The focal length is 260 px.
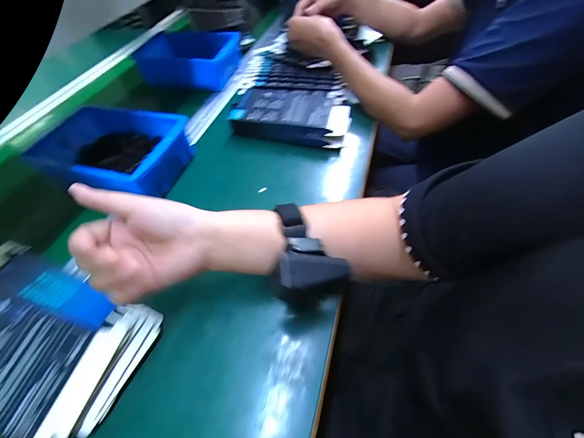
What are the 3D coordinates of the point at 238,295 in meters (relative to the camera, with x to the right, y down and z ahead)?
(-0.061, 0.087, 0.288)

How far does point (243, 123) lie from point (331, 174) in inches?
6.74

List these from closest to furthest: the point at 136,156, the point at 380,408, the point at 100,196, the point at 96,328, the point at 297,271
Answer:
the point at 297,271 → the point at 100,196 → the point at 96,328 → the point at 380,408 → the point at 136,156

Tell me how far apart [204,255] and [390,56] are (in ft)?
2.278

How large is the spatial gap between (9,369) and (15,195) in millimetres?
515

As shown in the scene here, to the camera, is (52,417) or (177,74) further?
(177,74)

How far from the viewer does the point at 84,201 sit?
0.711 ft

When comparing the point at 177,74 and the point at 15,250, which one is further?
the point at 177,74

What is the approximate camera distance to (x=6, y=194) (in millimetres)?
557

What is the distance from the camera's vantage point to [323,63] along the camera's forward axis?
507 millimetres

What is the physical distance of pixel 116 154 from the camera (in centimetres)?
37.9

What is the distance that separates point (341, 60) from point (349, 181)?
0.240 m

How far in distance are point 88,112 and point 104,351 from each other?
376 mm

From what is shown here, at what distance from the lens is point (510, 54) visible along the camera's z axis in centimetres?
32.9

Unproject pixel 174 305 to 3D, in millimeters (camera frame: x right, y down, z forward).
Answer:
(-129, 95, 280)

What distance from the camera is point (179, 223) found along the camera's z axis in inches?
8.59

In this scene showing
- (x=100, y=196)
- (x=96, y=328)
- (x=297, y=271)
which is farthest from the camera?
(x=96, y=328)

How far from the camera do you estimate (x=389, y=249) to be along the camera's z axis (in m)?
0.252

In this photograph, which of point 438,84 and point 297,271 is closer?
point 297,271

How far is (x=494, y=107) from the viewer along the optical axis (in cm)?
37.9

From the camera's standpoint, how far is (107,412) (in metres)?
0.231

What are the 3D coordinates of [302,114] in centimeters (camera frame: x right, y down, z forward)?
(1.7, -17.4, 42.3)

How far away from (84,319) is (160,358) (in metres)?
0.085
